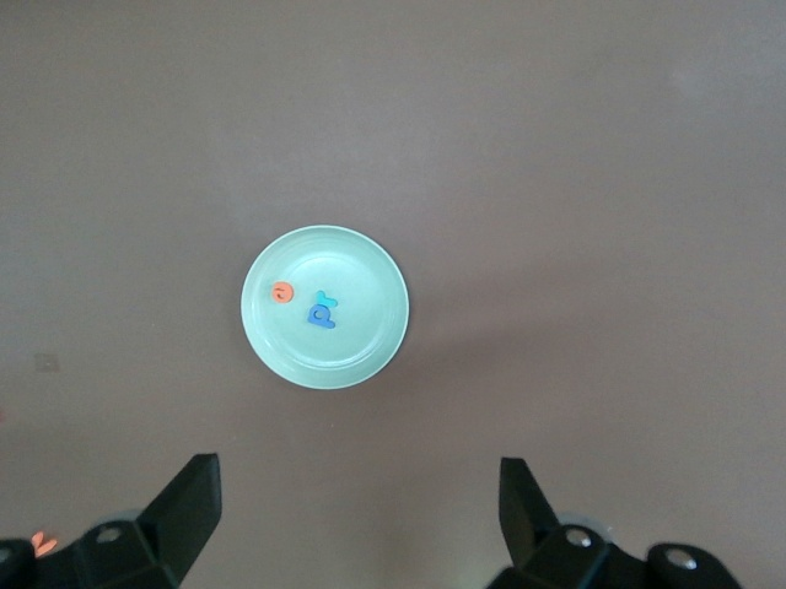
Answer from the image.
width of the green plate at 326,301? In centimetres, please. 19.9
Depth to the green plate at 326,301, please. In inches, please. 23.1
